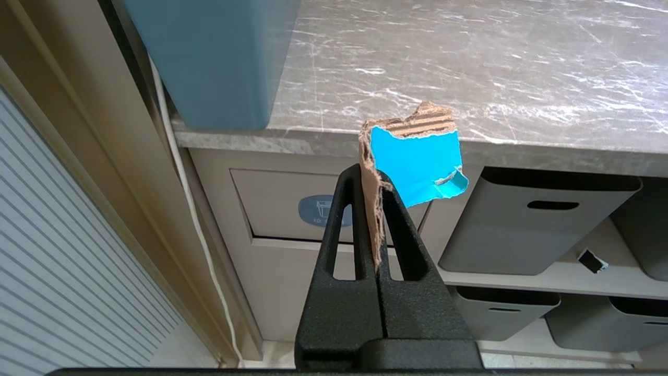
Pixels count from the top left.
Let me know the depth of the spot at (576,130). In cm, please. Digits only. 39.3
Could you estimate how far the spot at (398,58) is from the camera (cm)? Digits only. 50.0
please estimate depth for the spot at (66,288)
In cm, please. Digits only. 38.2
